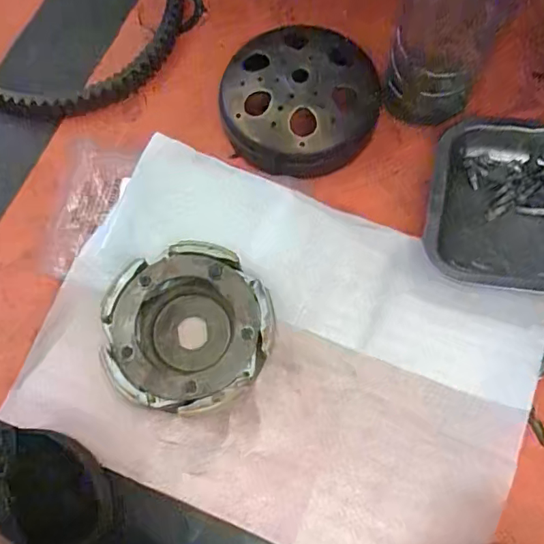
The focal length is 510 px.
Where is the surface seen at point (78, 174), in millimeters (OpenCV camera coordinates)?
(-187, -94, 497)

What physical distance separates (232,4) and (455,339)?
0.46 m

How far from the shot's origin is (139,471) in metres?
0.41

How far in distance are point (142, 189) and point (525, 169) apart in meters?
0.36

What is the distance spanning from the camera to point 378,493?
0.40 m

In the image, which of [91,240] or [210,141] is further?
[210,141]

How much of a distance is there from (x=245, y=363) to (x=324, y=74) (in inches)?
11.04

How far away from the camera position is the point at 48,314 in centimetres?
46.2

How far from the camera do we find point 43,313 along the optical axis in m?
0.47

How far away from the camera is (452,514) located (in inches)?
15.43

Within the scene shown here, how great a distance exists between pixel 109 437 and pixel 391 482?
23.0cm

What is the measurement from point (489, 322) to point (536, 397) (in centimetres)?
6.9

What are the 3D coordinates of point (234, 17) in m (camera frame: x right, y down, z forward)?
(-0.045, -0.311, 0.628)

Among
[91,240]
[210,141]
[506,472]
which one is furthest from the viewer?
[210,141]

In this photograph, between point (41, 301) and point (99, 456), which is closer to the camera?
point (99, 456)

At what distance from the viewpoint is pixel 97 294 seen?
0.45 meters

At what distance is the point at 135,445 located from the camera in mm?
420

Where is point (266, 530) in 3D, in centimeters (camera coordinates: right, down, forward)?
(-0.4, 19.8, 39.5)

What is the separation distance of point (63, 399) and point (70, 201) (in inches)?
7.09

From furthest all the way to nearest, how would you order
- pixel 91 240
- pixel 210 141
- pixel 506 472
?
pixel 210 141 > pixel 91 240 > pixel 506 472

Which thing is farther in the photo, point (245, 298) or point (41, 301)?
point (41, 301)

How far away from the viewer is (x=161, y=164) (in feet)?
1.60

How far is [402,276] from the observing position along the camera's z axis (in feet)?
1.48
